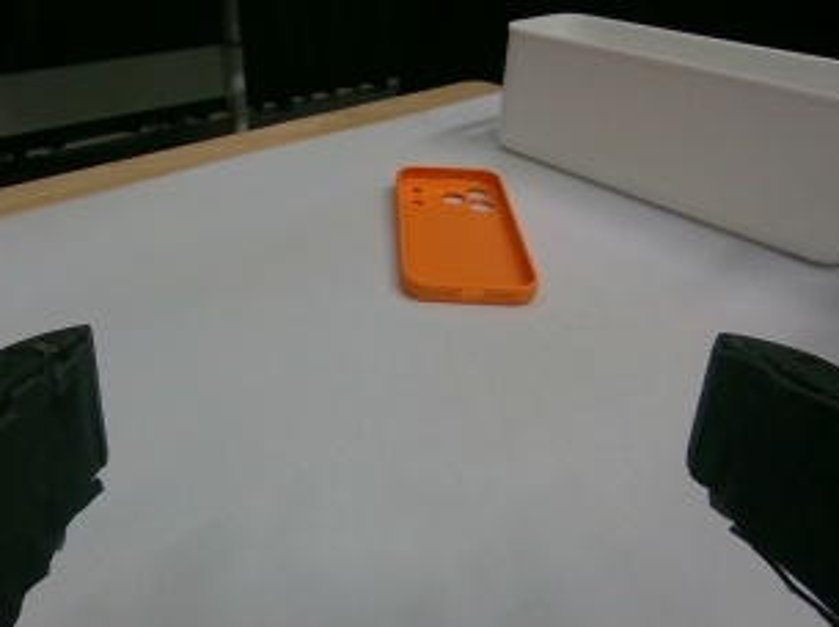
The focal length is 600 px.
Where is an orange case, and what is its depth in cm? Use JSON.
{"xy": [469, 265], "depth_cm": 35.2}
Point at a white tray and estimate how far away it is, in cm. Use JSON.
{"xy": [763, 138], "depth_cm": 35.3}
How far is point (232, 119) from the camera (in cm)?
191.8
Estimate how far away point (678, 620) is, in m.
0.186
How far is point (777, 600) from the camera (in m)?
0.192
